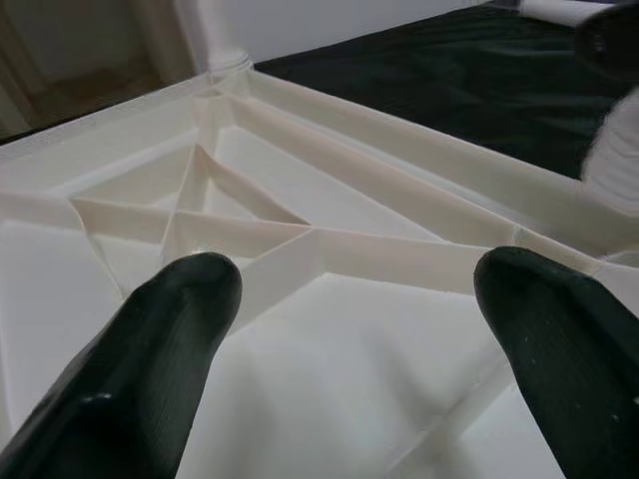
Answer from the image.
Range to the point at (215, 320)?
about 0.087 meters
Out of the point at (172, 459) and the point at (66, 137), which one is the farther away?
the point at (66, 137)
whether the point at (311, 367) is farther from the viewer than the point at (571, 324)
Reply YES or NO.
YES
